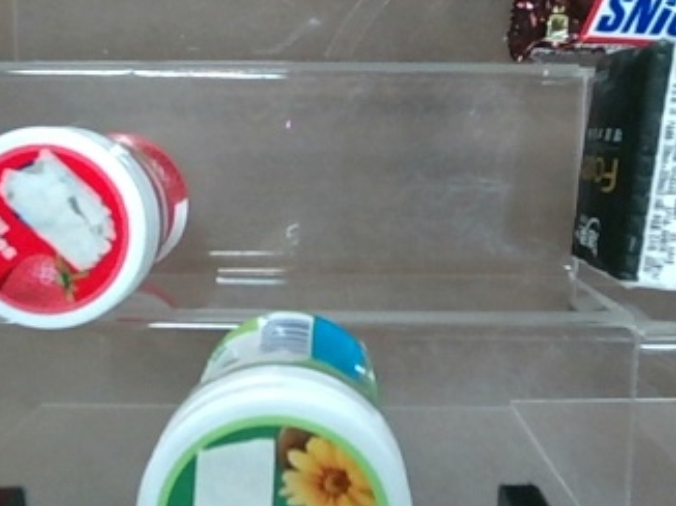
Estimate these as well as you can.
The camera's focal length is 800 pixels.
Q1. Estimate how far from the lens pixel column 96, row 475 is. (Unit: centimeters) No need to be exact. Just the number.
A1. 26

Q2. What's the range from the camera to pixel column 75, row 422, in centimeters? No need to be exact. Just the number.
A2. 27

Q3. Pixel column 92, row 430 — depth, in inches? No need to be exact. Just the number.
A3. 11

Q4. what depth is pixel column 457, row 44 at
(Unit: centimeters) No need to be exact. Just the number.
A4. 37

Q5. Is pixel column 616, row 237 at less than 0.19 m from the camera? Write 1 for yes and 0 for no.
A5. 0

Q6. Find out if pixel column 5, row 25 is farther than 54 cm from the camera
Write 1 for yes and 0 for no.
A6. 0

